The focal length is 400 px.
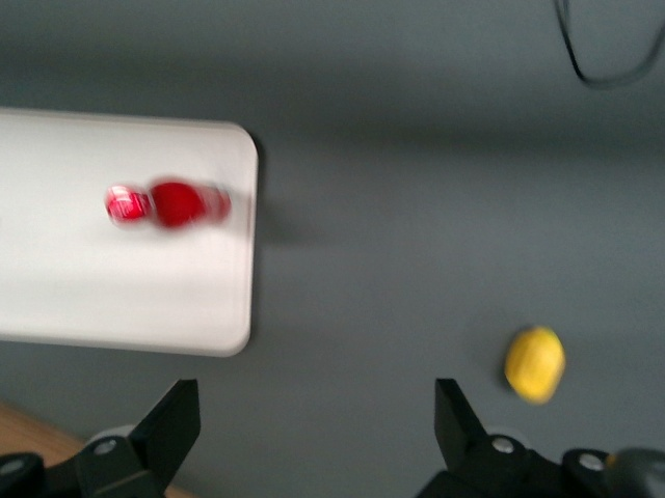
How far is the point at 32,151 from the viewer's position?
1.519 ft

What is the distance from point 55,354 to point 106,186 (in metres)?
0.218

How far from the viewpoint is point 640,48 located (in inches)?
18.07

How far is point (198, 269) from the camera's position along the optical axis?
478 mm

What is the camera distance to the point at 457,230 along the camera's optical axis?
477 millimetres

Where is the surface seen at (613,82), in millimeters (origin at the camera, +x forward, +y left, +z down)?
(462, -322, -195)

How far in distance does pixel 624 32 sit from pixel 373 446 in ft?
1.896

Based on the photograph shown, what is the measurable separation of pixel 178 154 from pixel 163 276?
0.480 feet

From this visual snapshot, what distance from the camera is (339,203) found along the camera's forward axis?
47.3cm

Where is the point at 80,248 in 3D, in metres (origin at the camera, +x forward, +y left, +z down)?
(0.474, 0.307, -0.001)

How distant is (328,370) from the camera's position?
0.494 m

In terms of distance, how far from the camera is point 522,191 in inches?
18.64

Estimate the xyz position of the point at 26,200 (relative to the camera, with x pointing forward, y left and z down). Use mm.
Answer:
(469, 367, -58)

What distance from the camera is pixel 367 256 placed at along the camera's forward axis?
0.480 m

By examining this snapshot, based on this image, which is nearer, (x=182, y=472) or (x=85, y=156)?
(x=85, y=156)

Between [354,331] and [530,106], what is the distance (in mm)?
338

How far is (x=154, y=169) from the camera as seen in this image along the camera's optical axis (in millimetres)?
466

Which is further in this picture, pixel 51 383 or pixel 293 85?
pixel 51 383

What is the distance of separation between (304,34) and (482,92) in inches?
8.47

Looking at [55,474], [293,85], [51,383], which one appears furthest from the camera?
[51,383]

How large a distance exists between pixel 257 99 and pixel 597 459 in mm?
458

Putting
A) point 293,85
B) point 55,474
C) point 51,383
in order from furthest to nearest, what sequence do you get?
point 51,383, point 293,85, point 55,474
